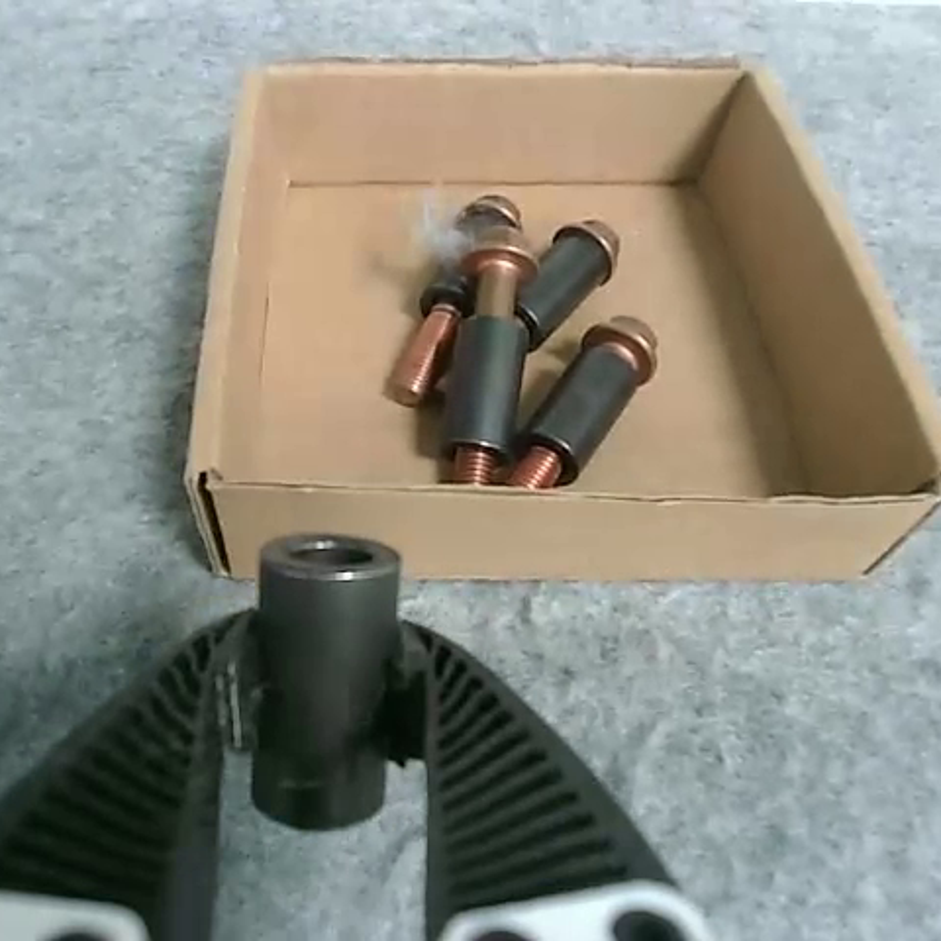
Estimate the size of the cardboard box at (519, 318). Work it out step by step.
Physical size ≈ 16.0 cm
Edge pixels: (207, 317), (895, 321)
Apparent size = √((895 − 207)² + (321 − 317)²) = 688 px
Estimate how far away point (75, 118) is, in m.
0.321
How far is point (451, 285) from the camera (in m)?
0.246
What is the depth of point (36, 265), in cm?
27.3
